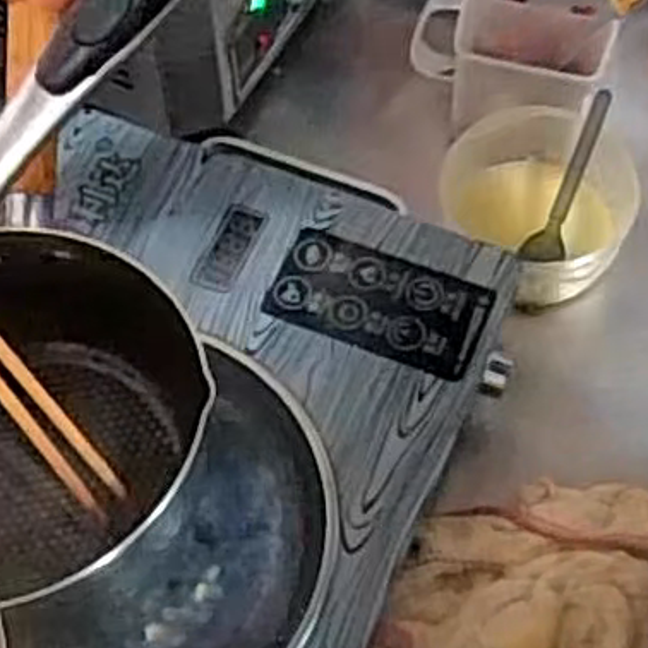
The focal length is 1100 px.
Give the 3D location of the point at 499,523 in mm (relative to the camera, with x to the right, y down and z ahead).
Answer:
(91, 103, 560)

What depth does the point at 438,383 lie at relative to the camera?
557 mm

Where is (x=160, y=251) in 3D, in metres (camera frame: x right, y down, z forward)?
(-0.088, -0.039, 0.602)

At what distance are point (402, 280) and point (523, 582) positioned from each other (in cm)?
17.0

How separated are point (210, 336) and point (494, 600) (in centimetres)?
19.7

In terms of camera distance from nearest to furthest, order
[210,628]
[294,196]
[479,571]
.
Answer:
[210,628] → [479,571] → [294,196]

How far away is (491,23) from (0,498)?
1.359ft

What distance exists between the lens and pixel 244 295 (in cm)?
58.4

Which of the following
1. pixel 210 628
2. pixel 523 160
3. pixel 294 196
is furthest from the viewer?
pixel 523 160

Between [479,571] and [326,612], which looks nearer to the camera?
[326,612]

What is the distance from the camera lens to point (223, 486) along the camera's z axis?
1.727 ft

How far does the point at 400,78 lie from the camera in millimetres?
769

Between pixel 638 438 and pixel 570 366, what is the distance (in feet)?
0.193

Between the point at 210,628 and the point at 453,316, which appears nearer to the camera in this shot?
the point at 210,628

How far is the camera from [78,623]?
493mm

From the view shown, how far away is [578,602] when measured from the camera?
1.732 ft

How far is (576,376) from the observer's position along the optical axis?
63.6cm

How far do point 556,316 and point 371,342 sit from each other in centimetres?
13.9

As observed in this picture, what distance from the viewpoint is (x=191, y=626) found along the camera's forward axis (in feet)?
1.620

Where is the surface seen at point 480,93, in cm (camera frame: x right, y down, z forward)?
(9.9, -14.4, 70.6)

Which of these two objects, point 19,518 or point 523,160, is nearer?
point 19,518

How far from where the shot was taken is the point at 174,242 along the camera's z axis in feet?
1.987

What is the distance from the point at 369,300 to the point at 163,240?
0.388 feet
